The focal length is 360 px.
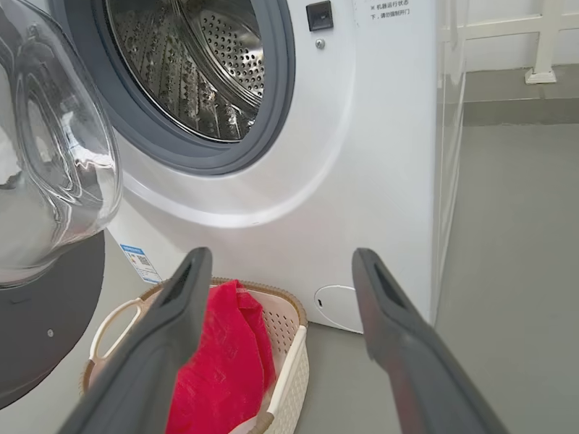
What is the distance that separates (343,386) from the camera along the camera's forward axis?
51.3 cm

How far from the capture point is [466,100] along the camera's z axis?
38.50 inches

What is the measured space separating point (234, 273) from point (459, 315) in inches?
13.94

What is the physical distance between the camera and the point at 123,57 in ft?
1.62

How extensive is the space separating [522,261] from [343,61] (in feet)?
1.67

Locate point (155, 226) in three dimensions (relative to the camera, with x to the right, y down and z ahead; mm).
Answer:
(-225, 16, 591)

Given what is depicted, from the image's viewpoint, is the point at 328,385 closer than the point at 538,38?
Yes

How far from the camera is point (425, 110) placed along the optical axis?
30.0 cm

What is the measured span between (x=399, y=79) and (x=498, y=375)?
1.358 feet

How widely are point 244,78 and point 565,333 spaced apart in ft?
2.20

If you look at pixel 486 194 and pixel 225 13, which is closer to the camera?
pixel 225 13

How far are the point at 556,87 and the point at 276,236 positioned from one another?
3.053 feet

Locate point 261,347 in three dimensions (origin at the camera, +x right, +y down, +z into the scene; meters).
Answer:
(-0.037, 0.176, 0.484)

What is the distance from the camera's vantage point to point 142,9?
1.817 feet

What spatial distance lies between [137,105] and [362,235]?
37.3 centimetres

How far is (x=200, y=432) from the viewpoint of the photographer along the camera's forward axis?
40.9cm

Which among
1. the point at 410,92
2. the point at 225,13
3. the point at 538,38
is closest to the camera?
the point at 410,92

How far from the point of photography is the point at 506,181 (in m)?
0.80

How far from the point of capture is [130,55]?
51.2 centimetres

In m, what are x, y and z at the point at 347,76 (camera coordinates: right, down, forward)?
(0.054, -0.129, 0.323)

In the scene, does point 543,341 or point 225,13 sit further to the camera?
point 225,13

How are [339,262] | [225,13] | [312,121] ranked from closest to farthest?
[312,121] → [339,262] → [225,13]

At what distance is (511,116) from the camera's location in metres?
0.96
